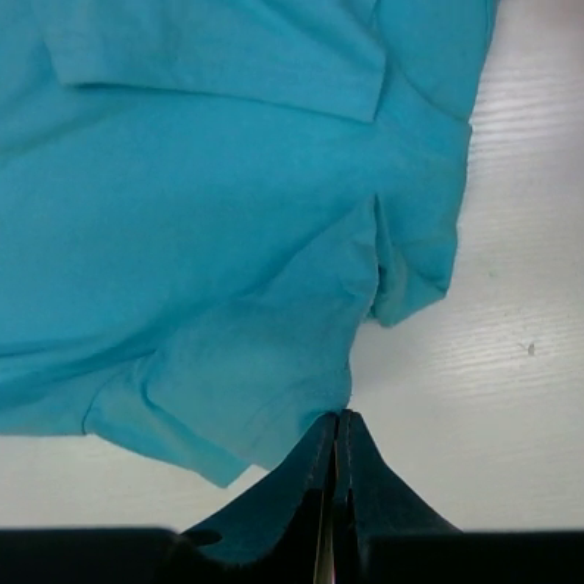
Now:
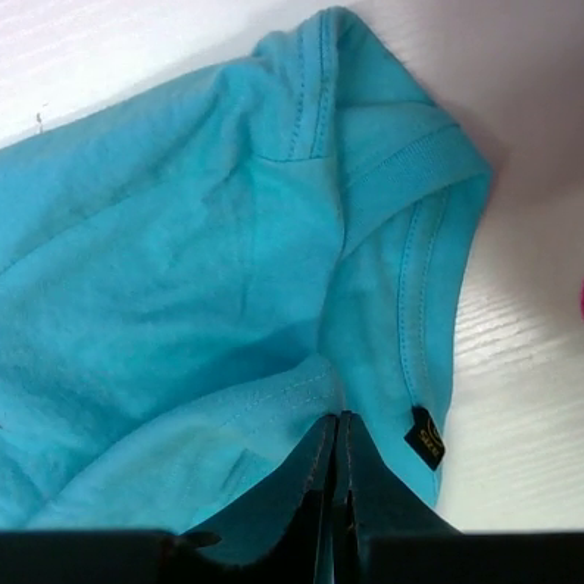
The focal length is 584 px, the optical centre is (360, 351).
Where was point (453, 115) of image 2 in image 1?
out of view
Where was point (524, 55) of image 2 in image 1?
out of view
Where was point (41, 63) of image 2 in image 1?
out of view
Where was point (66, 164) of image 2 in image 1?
out of view
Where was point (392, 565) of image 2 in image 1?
on the gripper
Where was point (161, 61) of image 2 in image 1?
out of view
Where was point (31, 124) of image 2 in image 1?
out of view
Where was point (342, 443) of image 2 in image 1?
on the gripper
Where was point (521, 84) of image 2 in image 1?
out of view
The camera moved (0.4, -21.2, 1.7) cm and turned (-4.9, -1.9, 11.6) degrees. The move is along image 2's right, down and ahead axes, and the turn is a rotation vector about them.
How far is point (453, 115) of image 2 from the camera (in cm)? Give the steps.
Match in image 1: out of view, so can't triangulate
Depth by eye ≈ 18.9 cm
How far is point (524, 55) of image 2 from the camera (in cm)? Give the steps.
Match in image 1: out of view, so can't triangulate
Depth by eye ≈ 18.3 cm
